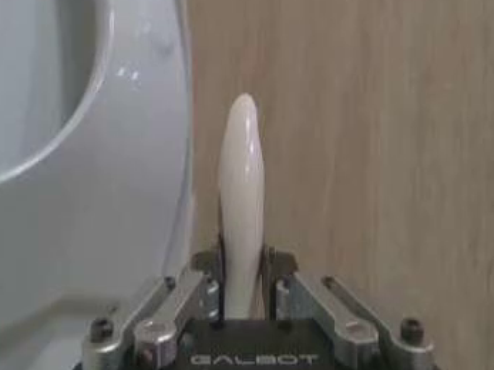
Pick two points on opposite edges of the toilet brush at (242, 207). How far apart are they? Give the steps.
Physical size: about 2.0 cm
Edges: (219, 207), (264, 207)
Size in the image = 264 - 219 = 45 px
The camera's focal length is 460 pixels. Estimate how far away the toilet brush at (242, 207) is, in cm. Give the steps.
Distance = focal length * physical size / size in the image = 460 * 2.0 / 45 = 20.4 cm
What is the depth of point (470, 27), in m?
0.535
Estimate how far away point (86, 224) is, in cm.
28.0
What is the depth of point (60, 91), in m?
0.350
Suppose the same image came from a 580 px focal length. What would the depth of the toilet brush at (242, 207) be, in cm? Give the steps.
Distance = focal length * physical size / size in the image = 580 * 2.0 / 45 = 25.8 cm
